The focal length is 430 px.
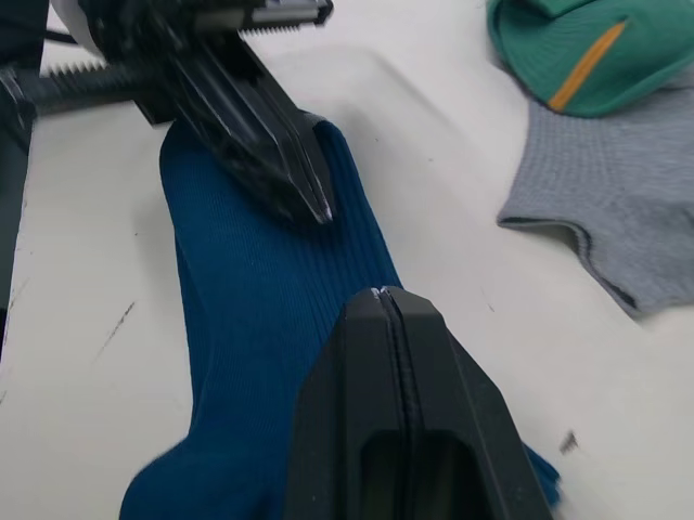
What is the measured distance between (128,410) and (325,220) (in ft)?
0.295

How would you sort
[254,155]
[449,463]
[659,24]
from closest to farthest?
[449,463] < [254,155] < [659,24]

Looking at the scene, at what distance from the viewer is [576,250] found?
0.514 feet

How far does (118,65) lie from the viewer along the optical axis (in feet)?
0.435

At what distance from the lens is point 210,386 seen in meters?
0.124

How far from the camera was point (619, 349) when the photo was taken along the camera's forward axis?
0.439ft

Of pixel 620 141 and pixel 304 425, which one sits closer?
pixel 304 425

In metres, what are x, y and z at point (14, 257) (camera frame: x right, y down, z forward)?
(-0.143, 0.000, 0.180)

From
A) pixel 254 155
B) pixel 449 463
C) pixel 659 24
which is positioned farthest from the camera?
pixel 659 24

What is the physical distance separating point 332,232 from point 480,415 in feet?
0.318

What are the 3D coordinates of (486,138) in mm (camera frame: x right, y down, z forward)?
(66, -57, 200)

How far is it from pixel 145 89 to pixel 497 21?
0.607ft

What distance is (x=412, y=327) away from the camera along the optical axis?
0.072 meters

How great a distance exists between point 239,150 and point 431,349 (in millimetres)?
92

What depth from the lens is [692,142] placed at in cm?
18.1

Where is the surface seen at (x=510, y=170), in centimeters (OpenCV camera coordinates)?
(7.1, -3.8, 18.5)

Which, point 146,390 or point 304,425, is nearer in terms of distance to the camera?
point 304,425

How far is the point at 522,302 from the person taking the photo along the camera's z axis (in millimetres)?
146

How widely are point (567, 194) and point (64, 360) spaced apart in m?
0.198

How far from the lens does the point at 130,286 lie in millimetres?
168

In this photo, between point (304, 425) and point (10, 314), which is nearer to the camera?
point (304, 425)

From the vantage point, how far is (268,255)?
5.53 inches

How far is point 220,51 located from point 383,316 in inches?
4.31
